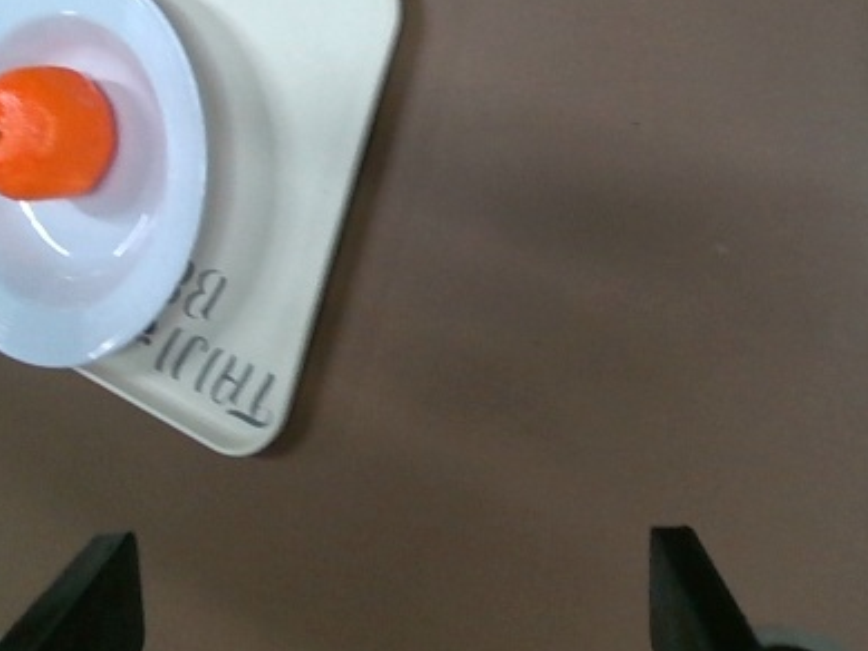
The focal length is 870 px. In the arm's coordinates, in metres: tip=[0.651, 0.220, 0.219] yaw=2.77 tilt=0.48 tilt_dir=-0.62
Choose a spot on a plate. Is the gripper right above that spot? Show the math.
Plate: at (59, 279)
Spot straight below the gripper: (664, 363)
Offset right in the image ≈ -0.340 m
Offset up in the image ≈ 0.032 m
Image right, in the arm's axes = (cos(yaw), sin(yaw)) = (cos(2.77), sin(2.77)) = (-0.932, 0.363)
Image up, in the arm's axes = (-sin(yaw), cos(yaw)) = (-0.363, -0.932)
Move = offset right · image right + offset up · image up = -0.340 · (-0.932, 0.363) + 0.032 · (-0.363, -0.932) = (0.305, -0.153) m
New position = tip + move = (0.651, 0.220) + (0.305, -0.153) = (0.956, 0.067) m
Length of the move = √(0.305² + (-0.153)²) = 0.341 m
Lined up (within 0.02 m)? 0.341 ≥ 0.02, so no
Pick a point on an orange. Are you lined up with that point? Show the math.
Orange: at (39, 128)
Spot straight below the gripper: (664, 363)
Offset right in the image ≈ -0.309 m
Offset up in the image ≈ 0.113 m
Image right, in the arm's axes = (cos(yaw), sin(yaw)) = (cos(2.77), sin(2.77)) = (-0.932, 0.363)
Image up, in the arm's axes = (-sin(yaw), cos(yaw)) = (-0.363, -0.932)
Move = offset right · image right + offset up · image up = -0.309 · (-0.932, 0.363) + 0.113 · (-0.363, -0.932) = (0.247, -0.217) m
New position = tip + move = (0.651, 0.220) + (0.247, -0.217) = (0.898, 0.003) m
Length of the move = √(0.247² + (-0.217)²) = 0.329 m
Lined up (within 0.02 m)? 0.329 ≥ 0.02, so no
